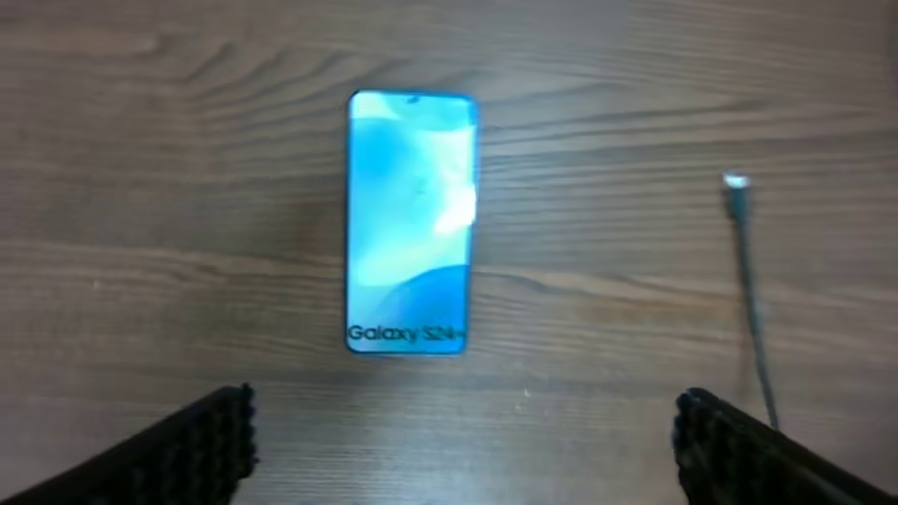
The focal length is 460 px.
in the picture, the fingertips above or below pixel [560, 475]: above
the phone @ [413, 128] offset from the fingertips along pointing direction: 19.9 cm
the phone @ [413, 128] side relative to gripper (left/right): left
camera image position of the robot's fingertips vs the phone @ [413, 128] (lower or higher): lower
